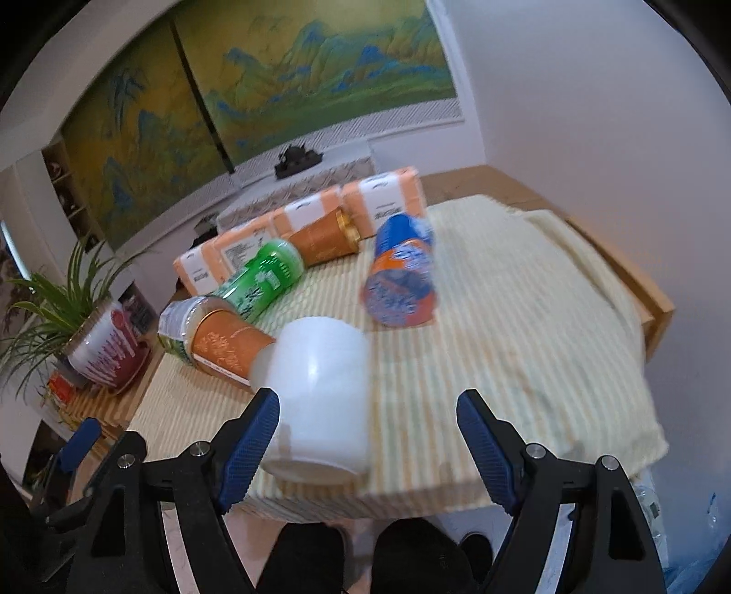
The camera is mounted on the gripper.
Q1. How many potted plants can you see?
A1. Just one.

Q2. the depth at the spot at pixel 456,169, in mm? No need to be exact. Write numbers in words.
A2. one thousand five hundred ninety-four millimetres

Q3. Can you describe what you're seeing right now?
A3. A gripper is open over a table with a striped cloth, holding a white cup-like object, several cans lying on their sides and a row of orange-and-white boxes, with a potted plant to the left and a landscape painting on the wall behind.

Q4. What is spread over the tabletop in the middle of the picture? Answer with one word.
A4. Cloth

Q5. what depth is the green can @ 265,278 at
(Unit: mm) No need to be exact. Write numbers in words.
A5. three hundred thirty-nine millimetres

